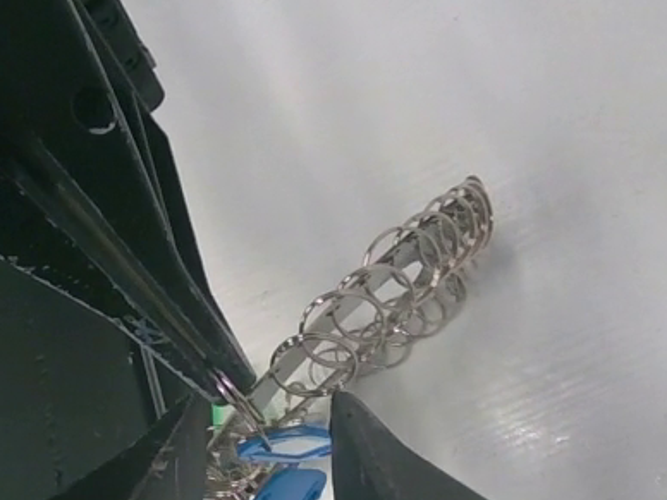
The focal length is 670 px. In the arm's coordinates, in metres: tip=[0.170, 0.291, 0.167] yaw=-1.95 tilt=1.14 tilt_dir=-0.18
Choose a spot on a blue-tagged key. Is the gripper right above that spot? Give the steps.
Blue-tagged key: pixel (293, 490)
Going straight down, the gripper lands at: (305, 419)
Offset right in the image ≈ -0.010 m
Offset up in the image ≈ -0.018 m
Image right, in the arm's axes = (cos(yaw), sin(yaw)) = (cos(-1.95), sin(-1.95)) = (-0.370, -0.929)
Image up, in the arm's axes = (-sin(yaw), cos(yaw)) = (0.929, -0.370)
Move = offset right × image right + offset up × image up = -0.010 × (-0.370, -0.929) + (-0.018) × (0.929, -0.370) = (-0.013, 0.016) m
Target = tip + move = (0.170, 0.291) + (-0.013, 0.016) = (0.157, 0.307) m
Distance to move = √((-0.013)² + 0.016²) = 0.021 m
Lined up (within 0.02 m)? 0.021 ≥ 0.02, so no
